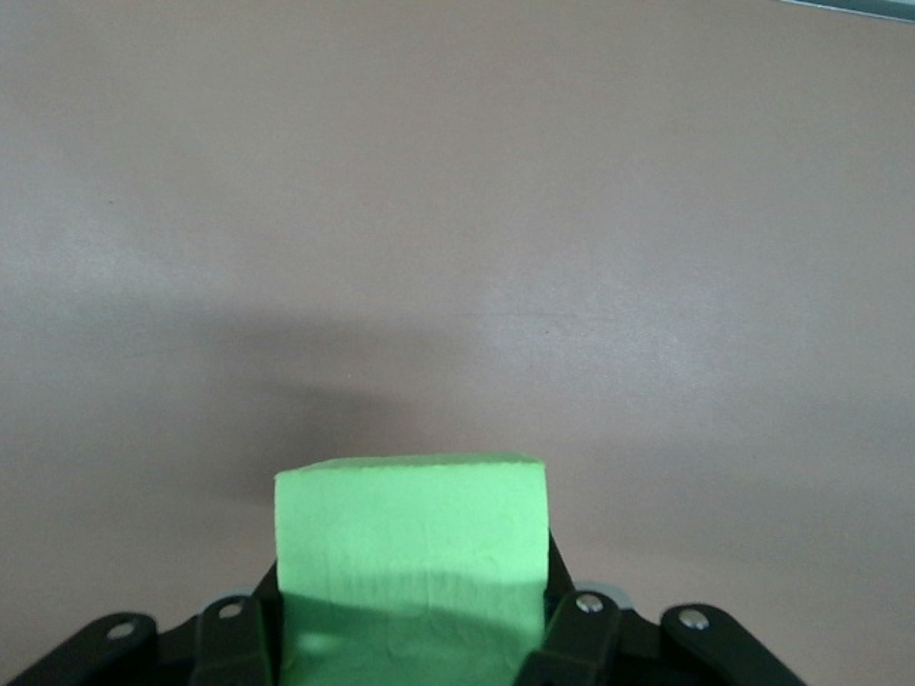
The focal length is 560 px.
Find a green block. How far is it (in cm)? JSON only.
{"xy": [411, 558], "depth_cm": 11.6}
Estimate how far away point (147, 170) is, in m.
0.33
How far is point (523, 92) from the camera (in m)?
0.33
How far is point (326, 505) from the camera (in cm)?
11.7
